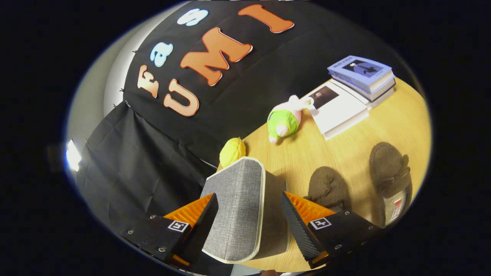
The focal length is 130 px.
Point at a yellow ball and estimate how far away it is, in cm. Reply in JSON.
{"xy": [232, 151], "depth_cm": 59.8}
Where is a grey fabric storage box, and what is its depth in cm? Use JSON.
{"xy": [244, 200], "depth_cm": 19.6}
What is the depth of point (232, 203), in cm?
19.4
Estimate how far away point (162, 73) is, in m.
0.607
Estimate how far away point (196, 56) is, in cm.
51.4
